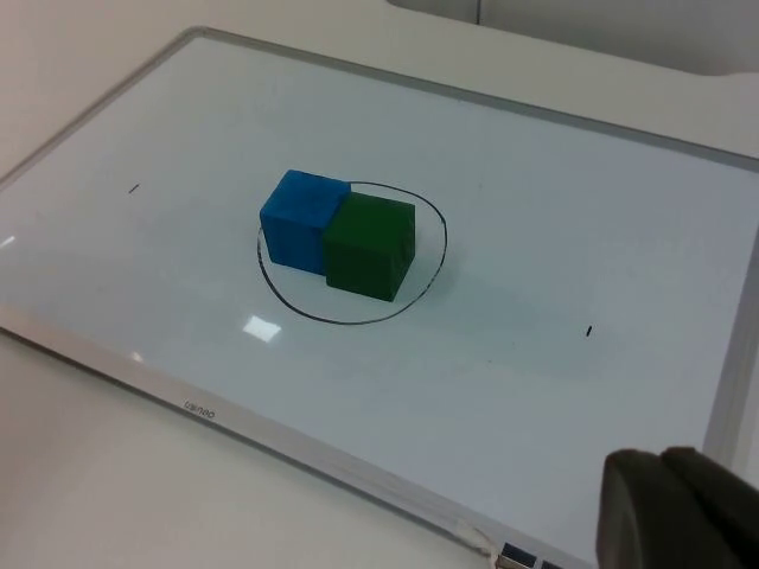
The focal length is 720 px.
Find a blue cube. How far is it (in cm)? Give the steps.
Pixel: (303, 216)
Opposite edges: (284, 265), (314, 176)
Size in pixels = sqrt((314 - 284)**2 + (265 - 176)**2) = 94 px
True size ~ 6.6 cm
Distance from the camera = focal length * true size / size in pixels = 720 * 6.6 / 94 = 50.6 cm
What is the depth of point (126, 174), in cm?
60.5
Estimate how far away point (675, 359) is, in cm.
45.3
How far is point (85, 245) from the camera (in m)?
0.550
